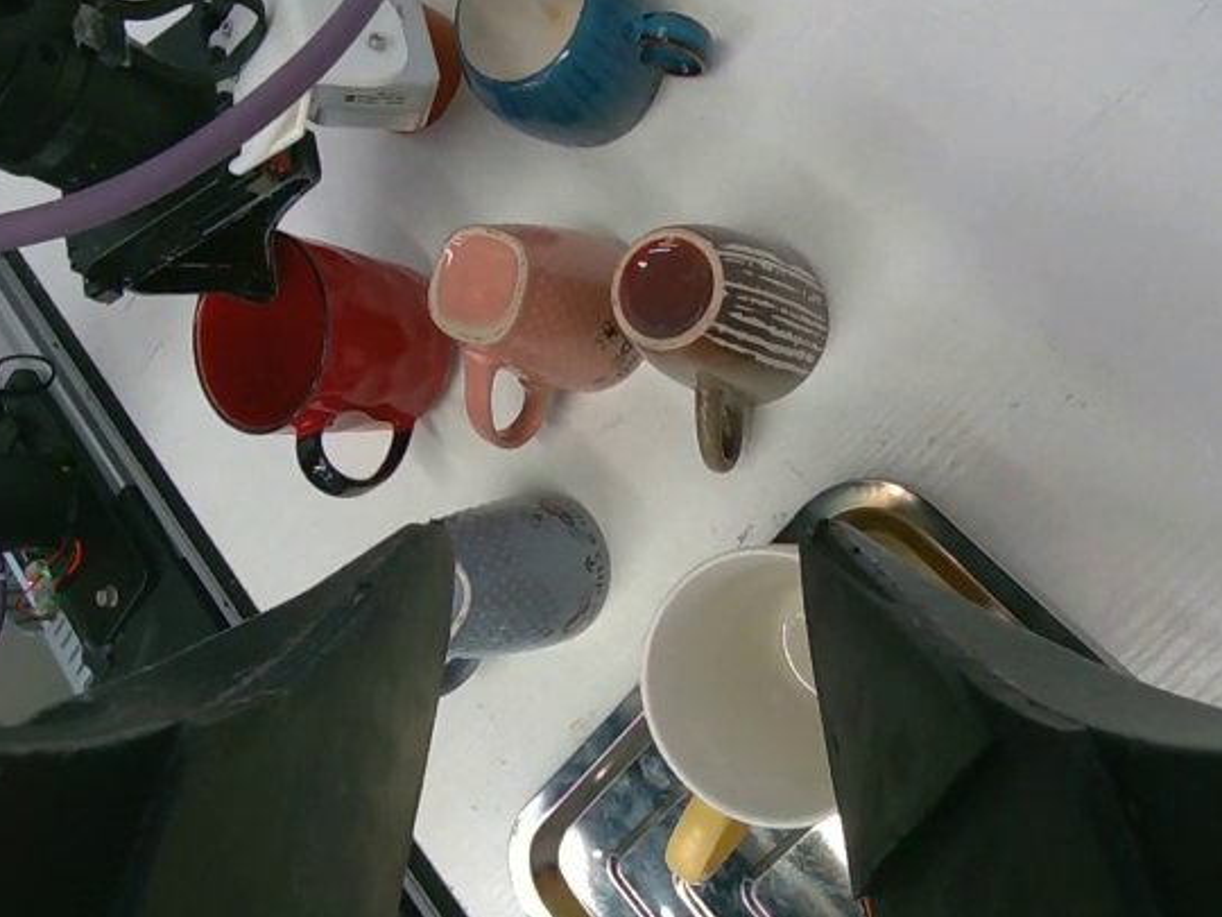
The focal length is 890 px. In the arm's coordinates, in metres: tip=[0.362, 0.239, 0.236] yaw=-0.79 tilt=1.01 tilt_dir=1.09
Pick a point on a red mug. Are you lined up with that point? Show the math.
Red mug: pixel (347, 338)
Where the gripper would land if lowered straight down: (873, 514)
Offset right in the image ~ -0.200 m
Offset up in the image ~ 0.072 m
Image right, in the arm's axes = (cos(yaw), sin(yaw)) = (cos(-0.79), sin(-0.79)) = (0.704, -0.710)
Image up, in the arm's axes = (-sin(yaw), cos(yaw)) = (0.710, 0.704)
Move = offset right * image right + offset up * image up = -0.200 * (0.704, -0.710) + 0.072 * (0.710, 0.704) = (-0.090, 0.193) m
Target = tip + move = (0.362, 0.239) + (-0.090, 0.193) = (0.272, 0.432) m
Length of the move = sqrt((-0.090)**2 + 0.193**2) = 0.213 m
Lined up (within 0.02 m)? 0.213 >= 0.02, so no
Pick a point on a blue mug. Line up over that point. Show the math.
Blue mug: pixel (569, 55)
Where the gripper would land if lowered straight down: (873, 514)
Offset right in the image ~ -0.103 m
Offset up in the image ~ 0.180 m
Image right, in the arm's axes = (cos(yaw), sin(yaw)) = (cos(-0.79), sin(-0.79)) = (0.704, -0.710)
Image up, in the arm's axes = (-sin(yaw), cos(yaw)) = (0.710, 0.704)
Move = offset right * image right + offset up * image up = -0.103 * (0.704, -0.710) + 0.180 * (0.710, 0.704) = (0.055, 0.200) m
Target = tip + move = (0.362, 0.239) + (0.055, 0.200) = (0.417, 0.439) m
Length of the move = sqrt(0.055**2 + 0.200**2) = 0.207 m
Lined up before moving (within 0.02 m)? 0.207 >= 0.02, so no
